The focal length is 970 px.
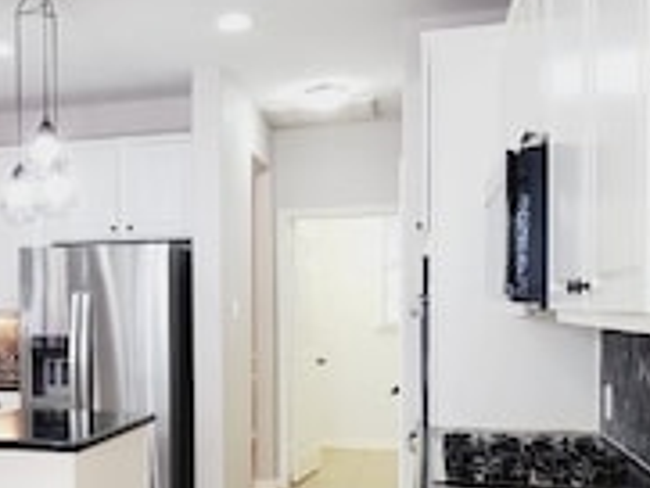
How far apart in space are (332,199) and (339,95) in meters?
1.11

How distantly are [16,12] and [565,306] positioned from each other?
3.05 metres

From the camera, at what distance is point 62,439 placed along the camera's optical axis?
3.28 meters

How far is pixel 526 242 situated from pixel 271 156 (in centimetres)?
490

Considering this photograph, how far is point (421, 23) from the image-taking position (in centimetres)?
475

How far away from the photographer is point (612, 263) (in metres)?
1.59

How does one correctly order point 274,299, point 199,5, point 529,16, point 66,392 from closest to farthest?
point 529,16 < point 199,5 < point 66,392 < point 274,299

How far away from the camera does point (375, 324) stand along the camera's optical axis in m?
9.21

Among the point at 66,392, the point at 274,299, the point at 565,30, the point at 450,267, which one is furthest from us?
the point at 274,299

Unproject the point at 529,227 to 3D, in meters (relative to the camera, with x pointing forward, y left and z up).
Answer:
(2.33, -0.43, 0.03)

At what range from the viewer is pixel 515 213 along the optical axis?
8.13ft

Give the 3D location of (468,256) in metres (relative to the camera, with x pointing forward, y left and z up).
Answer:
(3.56, -0.46, -0.06)

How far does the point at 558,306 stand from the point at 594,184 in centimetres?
45

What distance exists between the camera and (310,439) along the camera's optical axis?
810cm

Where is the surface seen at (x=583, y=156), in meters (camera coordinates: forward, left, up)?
(1.84, -0.42, 0.14)

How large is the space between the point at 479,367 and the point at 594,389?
0.35 m

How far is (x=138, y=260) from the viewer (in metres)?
5.22

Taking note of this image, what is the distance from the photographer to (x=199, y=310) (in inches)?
210

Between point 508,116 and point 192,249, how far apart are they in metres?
2.59

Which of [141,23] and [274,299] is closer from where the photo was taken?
[141,23]

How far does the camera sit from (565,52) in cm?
207

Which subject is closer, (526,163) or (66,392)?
(526,163)

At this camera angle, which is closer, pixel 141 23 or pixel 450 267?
pixel 450 267
